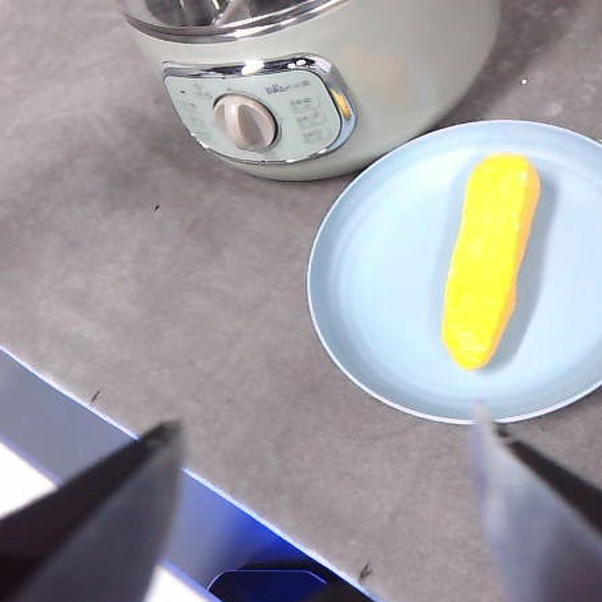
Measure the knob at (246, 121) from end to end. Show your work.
Actual span ≈ 4.0 cm
Endpoints: (222, 97), (271, 146)
Span in pixels = √((271 − 222)² + (146 − 97)²) = 69 px
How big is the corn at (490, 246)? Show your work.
Actual span ≈ 12.9 cm
Endpoints: (464, 367), (511, 154)
Span in pixels = √((511 − 464)² + (367 − 154)²) = 218 px
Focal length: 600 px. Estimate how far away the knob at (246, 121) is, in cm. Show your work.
Distance from the camera = focal length × actual span / span in pixels = 600 × 4.0 / 69 = 34.8 cm
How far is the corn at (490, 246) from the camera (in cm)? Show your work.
Distance from the camera = focal length × actual span / span in pixels = 600 × 12.9 / 218 = 35.5 cm
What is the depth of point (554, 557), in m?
0.095
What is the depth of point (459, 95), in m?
0.399
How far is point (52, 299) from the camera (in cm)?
46.2
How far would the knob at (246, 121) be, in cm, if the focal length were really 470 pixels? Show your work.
Distance from the camera = focal length × actual span / span in pixels = 470 × 4.0 / 69 = 27.2 cm
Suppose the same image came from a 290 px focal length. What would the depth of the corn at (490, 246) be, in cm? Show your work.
Distance from the camera = focal length × actual span / span in pixels = 290 × 12.9 / 218 = 17.2 cm
